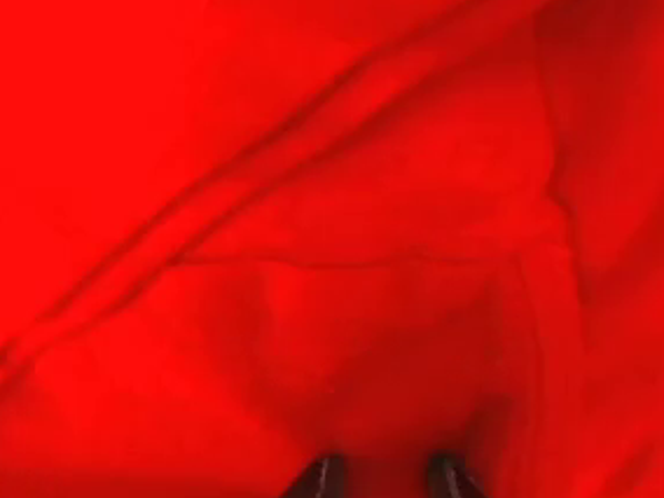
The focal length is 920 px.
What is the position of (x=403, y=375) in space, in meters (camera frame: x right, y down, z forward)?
(0.010, 0.018, 0.132)

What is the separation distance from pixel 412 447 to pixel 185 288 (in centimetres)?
4.2

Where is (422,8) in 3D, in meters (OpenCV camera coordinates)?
(0.011, -0.028, 0.114)

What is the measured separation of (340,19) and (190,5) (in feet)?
0.059

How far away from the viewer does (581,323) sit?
5.07 inches

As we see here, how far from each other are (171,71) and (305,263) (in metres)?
0.030

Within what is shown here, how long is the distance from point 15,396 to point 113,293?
2.4cm

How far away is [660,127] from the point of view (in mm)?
118

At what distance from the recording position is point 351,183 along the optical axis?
123 millimetres

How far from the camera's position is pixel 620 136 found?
119 millimetres

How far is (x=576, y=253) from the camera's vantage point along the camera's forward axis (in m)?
0.125

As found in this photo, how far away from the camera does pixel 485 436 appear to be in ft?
0.450

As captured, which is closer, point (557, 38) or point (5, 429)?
point (557, 38)

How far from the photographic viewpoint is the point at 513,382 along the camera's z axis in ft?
0.435

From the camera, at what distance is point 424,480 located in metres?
0.138

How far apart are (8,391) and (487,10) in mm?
87

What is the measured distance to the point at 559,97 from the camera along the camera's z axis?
4.69 inches

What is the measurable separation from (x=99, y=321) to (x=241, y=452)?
29mm

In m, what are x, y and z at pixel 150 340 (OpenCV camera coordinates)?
(-0.026, 0.013, 0.133)

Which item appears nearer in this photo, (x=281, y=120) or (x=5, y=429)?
(x=281, y=120)
